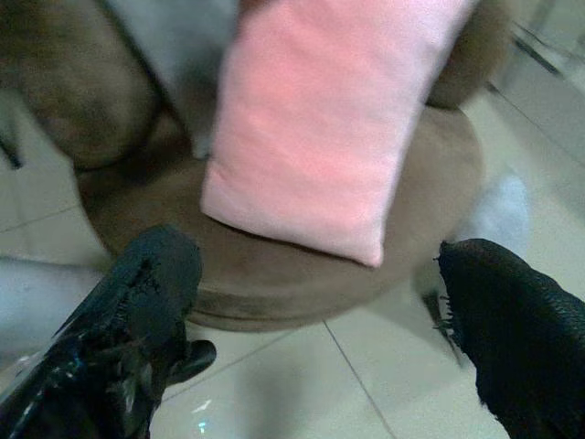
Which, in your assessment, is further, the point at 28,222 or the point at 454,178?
the point at 28,222

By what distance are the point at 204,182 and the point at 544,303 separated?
1.646ft

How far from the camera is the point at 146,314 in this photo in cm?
7.1

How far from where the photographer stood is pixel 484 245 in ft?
0.306

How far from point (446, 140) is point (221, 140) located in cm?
43.6

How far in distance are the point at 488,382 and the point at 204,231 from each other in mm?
466

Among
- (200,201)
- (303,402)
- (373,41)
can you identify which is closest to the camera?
(373,41)

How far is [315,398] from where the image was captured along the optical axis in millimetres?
806

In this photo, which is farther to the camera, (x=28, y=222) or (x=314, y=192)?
(x=28, y=222)

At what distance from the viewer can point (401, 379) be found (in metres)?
0.841

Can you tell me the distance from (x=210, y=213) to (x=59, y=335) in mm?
470

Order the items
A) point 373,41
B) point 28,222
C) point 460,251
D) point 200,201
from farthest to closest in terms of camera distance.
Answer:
point 28,222, point 200,201, point 373,41, point 460,251

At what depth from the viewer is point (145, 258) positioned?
3.06 inches

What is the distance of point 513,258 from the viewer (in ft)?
0.284

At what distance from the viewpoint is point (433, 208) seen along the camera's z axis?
611 mm

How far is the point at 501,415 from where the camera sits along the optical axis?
79mm

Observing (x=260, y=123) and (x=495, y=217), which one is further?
(x=495, y=217)

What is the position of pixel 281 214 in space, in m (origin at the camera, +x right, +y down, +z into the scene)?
(-0.015, -0.003, 0.492)

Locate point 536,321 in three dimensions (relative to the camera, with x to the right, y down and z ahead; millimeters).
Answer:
(45, 19, 68)

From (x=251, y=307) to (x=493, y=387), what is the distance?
1.687 feet

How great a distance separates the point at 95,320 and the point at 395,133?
44.5 cm

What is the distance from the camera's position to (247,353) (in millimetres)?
836

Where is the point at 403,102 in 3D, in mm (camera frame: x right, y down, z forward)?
(132, -135, 440)
